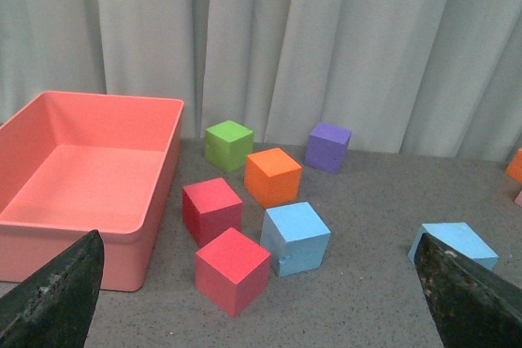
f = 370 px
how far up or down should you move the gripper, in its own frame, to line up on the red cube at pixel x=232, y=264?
20.5 cm down
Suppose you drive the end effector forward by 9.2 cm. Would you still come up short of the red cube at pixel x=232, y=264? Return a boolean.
True
